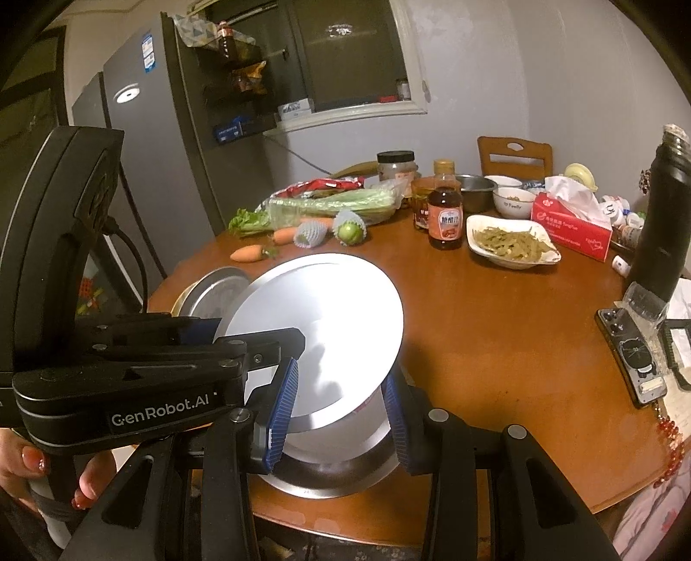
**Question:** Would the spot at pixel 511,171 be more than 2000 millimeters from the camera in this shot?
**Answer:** No.

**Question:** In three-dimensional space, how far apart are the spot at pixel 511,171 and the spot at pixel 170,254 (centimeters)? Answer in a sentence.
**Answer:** The distance of the spot at pixel 511,171 from the spot at pixel 170,254 is about 169.9 centimeters.

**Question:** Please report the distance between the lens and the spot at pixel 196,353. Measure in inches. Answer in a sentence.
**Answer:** The estimated depth of the spot at pixel 196,353 from the camera is 3.5 inches.

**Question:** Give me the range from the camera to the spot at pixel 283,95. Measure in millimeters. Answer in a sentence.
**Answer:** The spot at pixel 283,95 appears at a camera distance of 1193 millimeters.

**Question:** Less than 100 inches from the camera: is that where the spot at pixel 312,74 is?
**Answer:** Yes.

